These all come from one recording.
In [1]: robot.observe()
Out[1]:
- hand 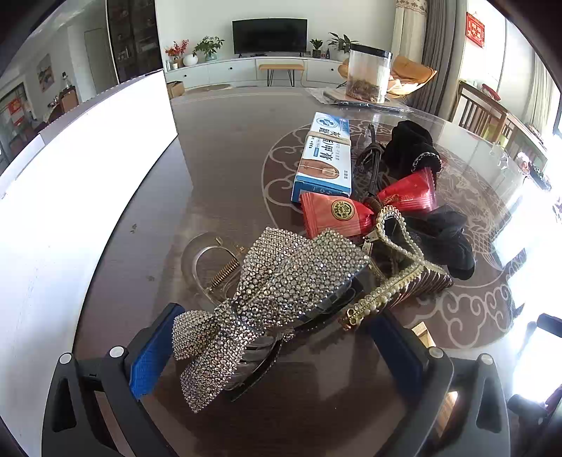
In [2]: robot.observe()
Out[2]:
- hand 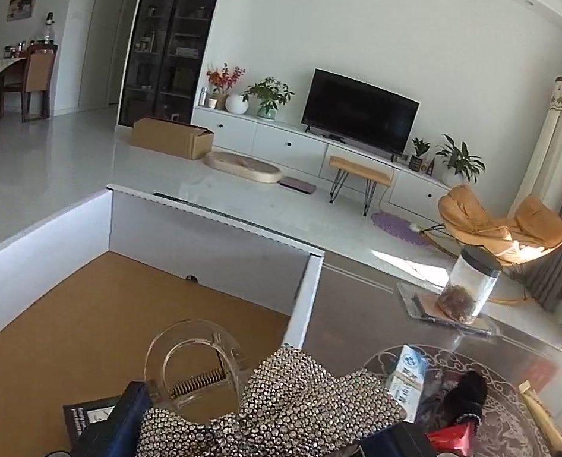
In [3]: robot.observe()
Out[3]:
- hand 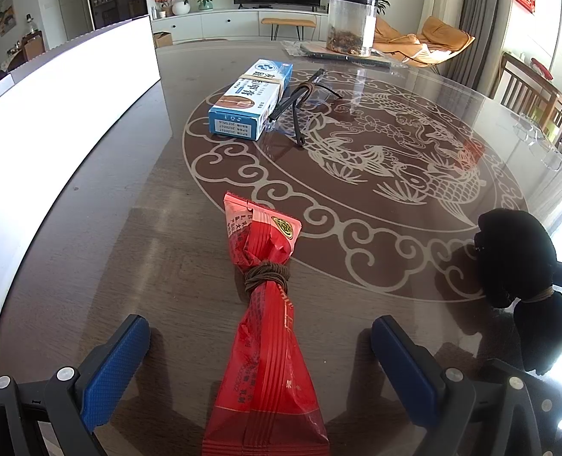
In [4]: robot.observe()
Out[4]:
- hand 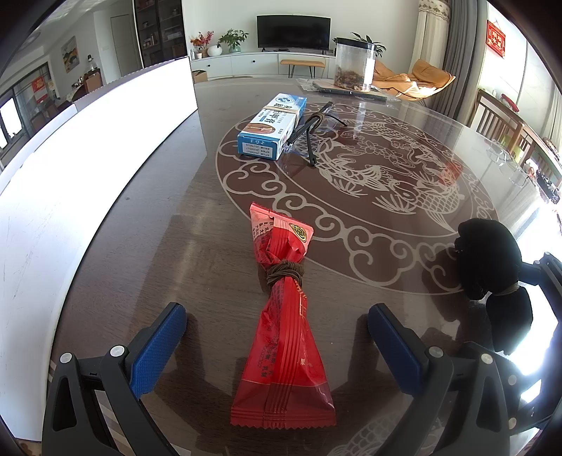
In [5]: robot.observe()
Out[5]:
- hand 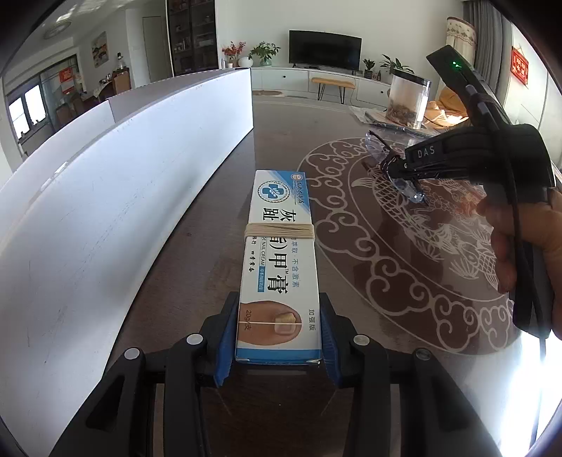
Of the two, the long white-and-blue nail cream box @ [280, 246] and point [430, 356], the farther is the long white-and-blue nail cream box @ [280, 246].
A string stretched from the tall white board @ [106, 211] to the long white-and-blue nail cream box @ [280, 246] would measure 4.2 in.
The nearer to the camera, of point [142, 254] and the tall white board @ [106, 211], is the tall white board @ [106, 211].
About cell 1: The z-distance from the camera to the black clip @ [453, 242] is 4.0 in.
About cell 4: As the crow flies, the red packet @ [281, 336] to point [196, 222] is 4.4 in.
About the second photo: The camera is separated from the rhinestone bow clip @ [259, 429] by 3.2 in.
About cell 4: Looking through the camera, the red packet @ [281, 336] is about 3.1 in away.
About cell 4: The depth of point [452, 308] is 4.3 in.
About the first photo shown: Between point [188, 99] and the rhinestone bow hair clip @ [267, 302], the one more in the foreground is the rhinestone bow hair clip @ [267, 302].
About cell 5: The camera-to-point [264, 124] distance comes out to 12.5 in.
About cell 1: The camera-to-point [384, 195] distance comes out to 5.4 in.
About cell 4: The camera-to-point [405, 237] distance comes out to 5.7 in.
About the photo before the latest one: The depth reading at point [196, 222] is 6.1 in.
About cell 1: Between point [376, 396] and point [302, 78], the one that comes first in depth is point [376, 396].
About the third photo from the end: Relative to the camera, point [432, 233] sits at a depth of 6.1 in.
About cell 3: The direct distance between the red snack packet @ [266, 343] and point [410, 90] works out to 16.0 in.
